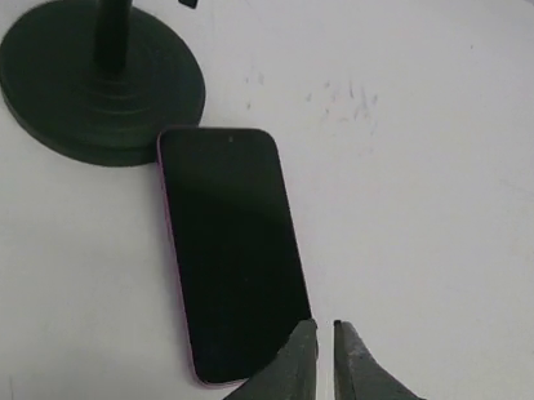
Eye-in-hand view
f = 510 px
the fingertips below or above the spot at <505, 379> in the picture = above
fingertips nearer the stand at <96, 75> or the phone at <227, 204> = phone
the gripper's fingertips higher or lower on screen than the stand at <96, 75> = lower
